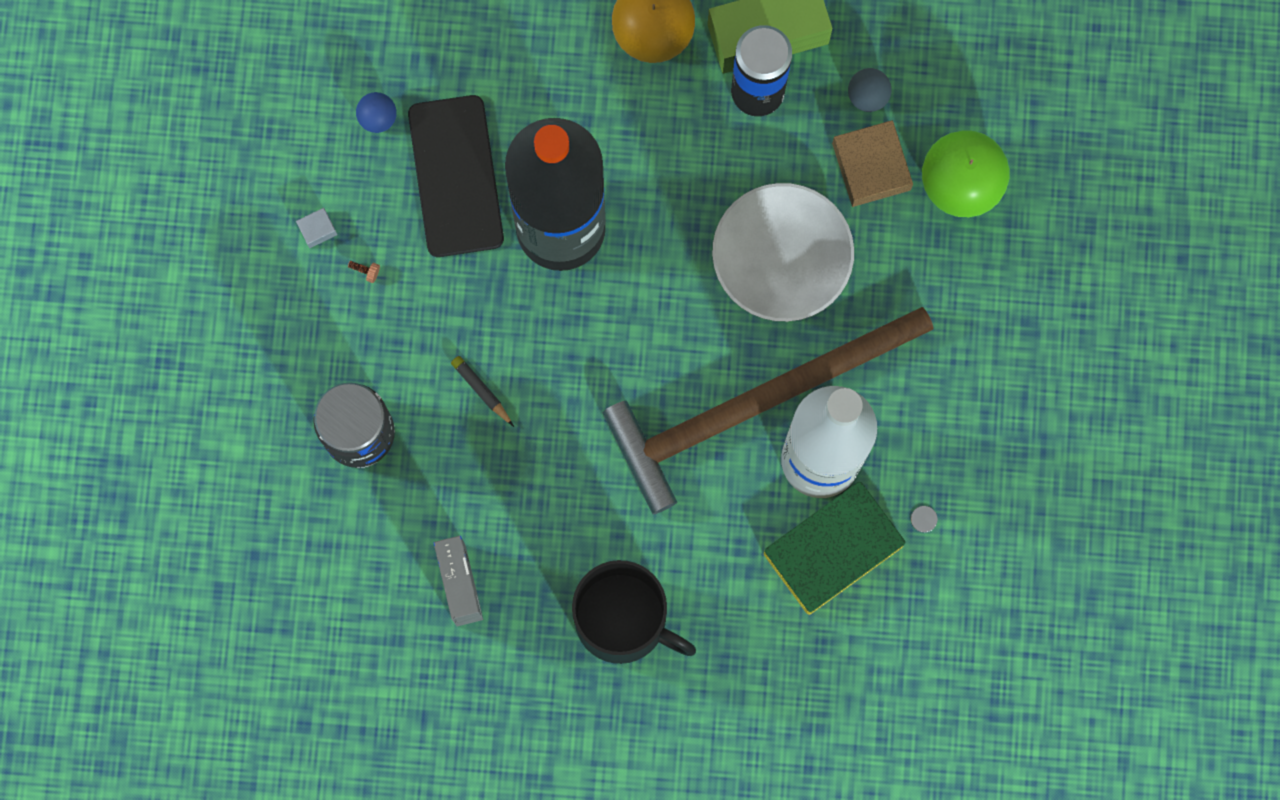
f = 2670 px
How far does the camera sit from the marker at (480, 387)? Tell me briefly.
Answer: Approximately 2.58 m.
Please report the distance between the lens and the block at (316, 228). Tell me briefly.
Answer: Maybe 2.60 m.
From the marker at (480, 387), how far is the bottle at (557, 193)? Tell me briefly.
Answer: Straight line: 0.29 m.
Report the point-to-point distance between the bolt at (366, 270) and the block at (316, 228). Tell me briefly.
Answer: Roughly 0.06 m.
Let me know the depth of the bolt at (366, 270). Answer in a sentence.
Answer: The bolt at (366, 270) sits about 2.60 m away.
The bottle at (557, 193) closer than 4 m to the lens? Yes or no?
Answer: yes
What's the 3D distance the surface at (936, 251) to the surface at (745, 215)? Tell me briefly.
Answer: Around 0.19 m, point to point.
